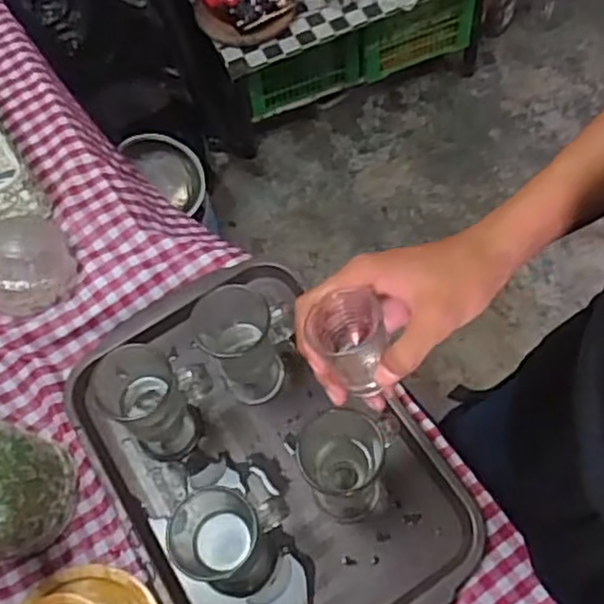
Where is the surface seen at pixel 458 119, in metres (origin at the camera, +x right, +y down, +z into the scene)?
(0.423, -0.495, 1.912)

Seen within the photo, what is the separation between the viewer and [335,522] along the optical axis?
0.705m

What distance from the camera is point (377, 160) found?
185.3 centimetres

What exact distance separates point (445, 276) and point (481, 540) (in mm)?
381

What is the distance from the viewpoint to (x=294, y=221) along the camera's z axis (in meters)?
1.768

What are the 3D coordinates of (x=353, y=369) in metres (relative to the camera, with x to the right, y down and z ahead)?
(0.032, 0.042, 0.433)

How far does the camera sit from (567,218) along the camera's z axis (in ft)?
1.433

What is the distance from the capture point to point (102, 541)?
720mm

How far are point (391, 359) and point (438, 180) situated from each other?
1493 mm

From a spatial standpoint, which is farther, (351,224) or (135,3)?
(351,224)

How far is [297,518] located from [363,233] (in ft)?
3.649

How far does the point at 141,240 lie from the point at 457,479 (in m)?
0.449

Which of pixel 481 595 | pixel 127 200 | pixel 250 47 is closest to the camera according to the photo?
pixel 481 595

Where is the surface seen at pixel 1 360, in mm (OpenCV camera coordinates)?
(-343, 67, 797)

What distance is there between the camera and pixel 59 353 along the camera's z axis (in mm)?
809

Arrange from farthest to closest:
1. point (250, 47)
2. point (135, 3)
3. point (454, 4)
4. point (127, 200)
point (454, 4) → point (250, 47) → point (135, 3) → point (127, 200)

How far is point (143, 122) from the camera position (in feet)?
5.258

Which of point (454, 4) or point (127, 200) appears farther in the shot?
point (454, 4)

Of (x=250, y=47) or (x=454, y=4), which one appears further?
(x=454, y=4)

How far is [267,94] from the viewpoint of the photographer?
5.624 ft

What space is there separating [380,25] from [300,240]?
0.531 meters

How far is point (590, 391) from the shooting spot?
0.428 m

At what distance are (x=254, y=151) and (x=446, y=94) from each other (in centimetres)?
57.0
